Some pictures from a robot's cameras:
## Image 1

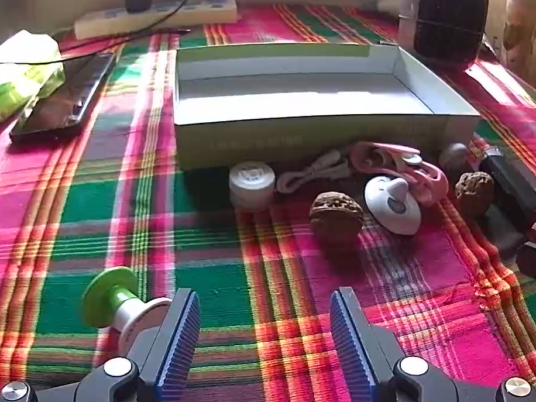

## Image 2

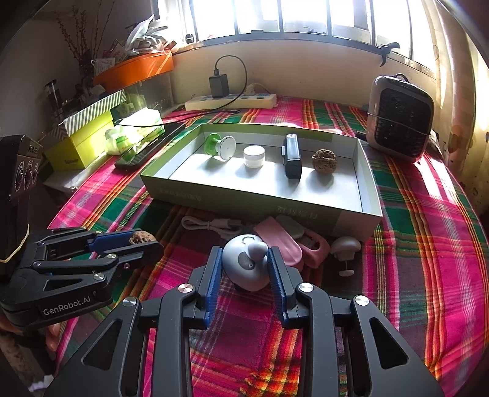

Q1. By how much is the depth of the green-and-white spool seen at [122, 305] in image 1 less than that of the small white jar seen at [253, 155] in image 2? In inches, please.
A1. 3.2 inches

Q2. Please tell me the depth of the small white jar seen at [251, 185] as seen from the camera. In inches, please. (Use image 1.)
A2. 8.0 inches

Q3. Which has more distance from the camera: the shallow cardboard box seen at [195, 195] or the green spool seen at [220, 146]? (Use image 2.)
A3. the green spool

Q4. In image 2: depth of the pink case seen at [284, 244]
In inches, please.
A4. 5.0 inches

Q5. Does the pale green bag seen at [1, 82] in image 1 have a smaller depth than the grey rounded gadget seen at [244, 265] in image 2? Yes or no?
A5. no

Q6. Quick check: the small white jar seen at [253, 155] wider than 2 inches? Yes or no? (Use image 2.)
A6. no

